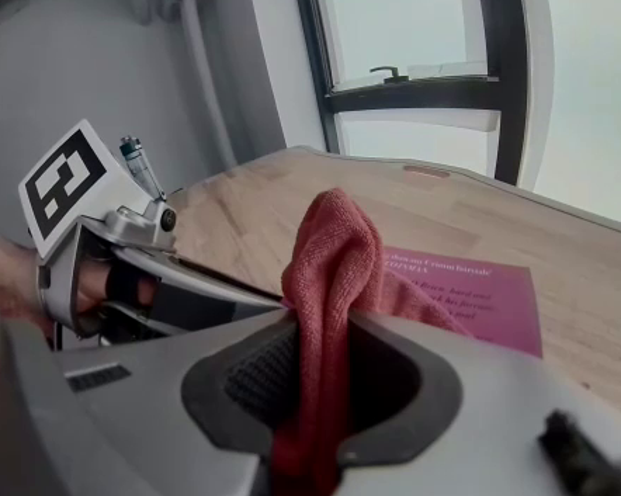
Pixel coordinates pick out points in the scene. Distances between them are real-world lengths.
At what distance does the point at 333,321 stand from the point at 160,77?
2.081 m

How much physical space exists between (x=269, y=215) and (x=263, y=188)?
0.526ft

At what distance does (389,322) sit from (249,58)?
1.326m

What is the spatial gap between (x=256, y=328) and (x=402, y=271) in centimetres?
10.5

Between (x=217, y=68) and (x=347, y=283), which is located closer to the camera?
(x=347, y=283)

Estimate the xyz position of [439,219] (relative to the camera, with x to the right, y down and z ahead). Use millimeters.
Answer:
(186, -35, 275)

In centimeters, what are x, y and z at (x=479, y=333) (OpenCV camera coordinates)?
(8.9, 5.1, 9.5)

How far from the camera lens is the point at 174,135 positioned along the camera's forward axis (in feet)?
4.664

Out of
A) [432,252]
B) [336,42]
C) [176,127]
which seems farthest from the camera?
[176,127]

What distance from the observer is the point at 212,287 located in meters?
0.106

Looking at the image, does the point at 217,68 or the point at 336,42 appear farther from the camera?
the point at 217,68

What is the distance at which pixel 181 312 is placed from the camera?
9.8cm

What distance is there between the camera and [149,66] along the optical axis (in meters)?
1.048

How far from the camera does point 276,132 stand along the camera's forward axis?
3.348 feet

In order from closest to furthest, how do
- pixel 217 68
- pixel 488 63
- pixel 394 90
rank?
pixel 488 63
pixel 394 90
pixel 217 68

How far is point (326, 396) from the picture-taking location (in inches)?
3.67

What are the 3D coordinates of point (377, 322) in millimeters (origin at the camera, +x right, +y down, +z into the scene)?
(28, 32, 88)

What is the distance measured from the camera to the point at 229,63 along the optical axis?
105.9 centimetres

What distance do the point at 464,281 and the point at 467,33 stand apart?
32.91 inches

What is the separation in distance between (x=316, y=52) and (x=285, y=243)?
109.8 cm

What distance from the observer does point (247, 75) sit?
938mm

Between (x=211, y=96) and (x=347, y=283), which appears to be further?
(x=211, y=96)

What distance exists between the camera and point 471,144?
57.8 centimetres
